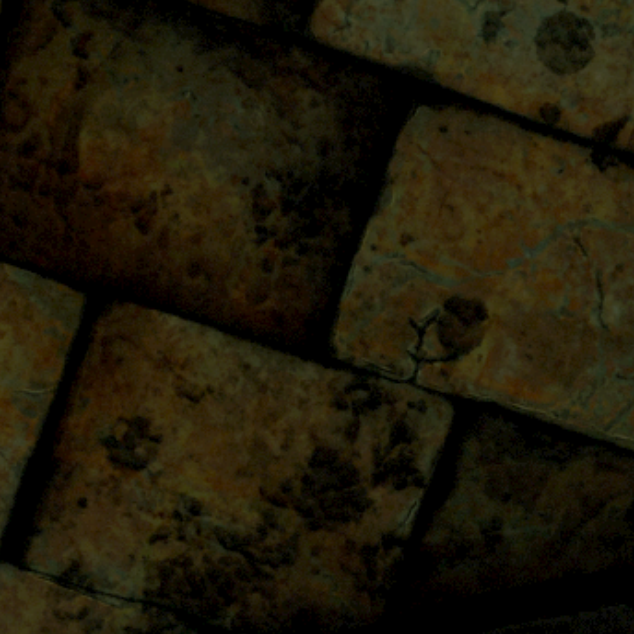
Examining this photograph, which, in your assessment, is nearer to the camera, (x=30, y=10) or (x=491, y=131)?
(x=30, y=10)

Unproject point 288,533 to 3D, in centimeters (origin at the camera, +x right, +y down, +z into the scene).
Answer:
(-7, 51, 138)

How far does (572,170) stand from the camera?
147 cm

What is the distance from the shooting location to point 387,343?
1.40 metres

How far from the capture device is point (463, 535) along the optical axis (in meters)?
1.46

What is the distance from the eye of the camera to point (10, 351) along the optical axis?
1.23 m

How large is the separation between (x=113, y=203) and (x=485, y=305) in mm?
885

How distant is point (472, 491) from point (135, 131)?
114 centimetres

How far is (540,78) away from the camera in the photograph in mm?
1439

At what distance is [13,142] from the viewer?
1.21 m

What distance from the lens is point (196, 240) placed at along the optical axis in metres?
1.30

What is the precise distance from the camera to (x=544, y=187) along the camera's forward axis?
4.77ft

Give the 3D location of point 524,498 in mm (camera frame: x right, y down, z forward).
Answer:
(480, 433, 1483)

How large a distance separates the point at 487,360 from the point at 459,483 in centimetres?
30

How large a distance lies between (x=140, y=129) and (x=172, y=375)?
552mm

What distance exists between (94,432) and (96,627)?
458 millimetres

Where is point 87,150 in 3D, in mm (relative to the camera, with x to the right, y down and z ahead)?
(-509, -368, 1246)

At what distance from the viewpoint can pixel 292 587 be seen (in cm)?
138

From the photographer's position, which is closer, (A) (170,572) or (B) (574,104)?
(A) (170,572)

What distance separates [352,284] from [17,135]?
0.82 meters
